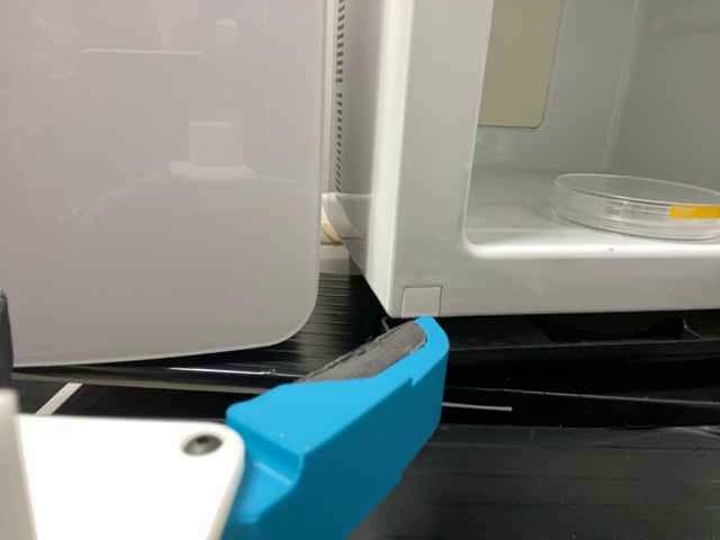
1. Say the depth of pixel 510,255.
24.3 cm
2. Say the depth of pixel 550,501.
20.1 cm
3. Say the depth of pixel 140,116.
22.9 cm
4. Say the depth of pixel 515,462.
21.9 cm
